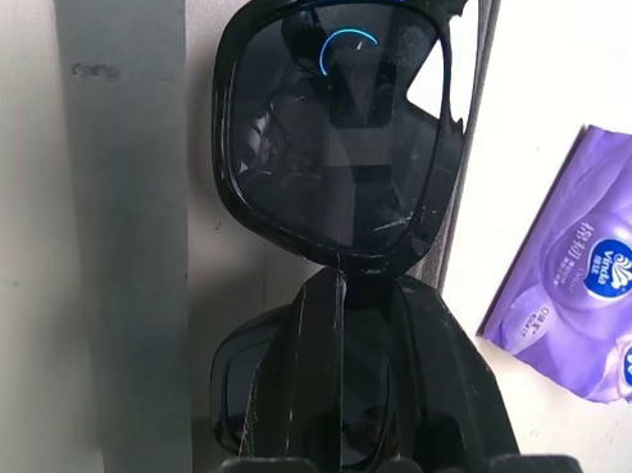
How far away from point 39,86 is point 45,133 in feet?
0.035

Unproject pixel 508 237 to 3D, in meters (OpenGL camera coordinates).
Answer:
(0.093, -0.001, -0.246)

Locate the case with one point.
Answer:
[118, 196]

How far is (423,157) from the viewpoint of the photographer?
113 millimetres

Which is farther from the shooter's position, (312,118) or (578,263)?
(578,263)

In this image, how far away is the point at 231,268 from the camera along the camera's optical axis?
0.160 m

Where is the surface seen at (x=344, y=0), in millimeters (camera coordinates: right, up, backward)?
(6, 48, -103)

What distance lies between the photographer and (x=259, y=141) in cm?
11.2

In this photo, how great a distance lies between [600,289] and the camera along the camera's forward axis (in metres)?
0.223

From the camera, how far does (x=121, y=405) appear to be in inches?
5.21

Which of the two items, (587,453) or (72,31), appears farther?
(587,453)

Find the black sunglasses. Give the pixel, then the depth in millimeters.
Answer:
[339, 119], 111 millimeters

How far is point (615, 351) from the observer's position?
8.57 inches

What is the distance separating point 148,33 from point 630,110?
0.264m

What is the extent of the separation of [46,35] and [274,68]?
0.051 metres

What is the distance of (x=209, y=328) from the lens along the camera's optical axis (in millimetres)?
164

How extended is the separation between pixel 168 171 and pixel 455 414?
7.6cm

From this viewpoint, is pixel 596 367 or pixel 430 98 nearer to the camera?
pixel 430 98

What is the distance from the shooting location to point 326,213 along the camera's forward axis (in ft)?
0.381
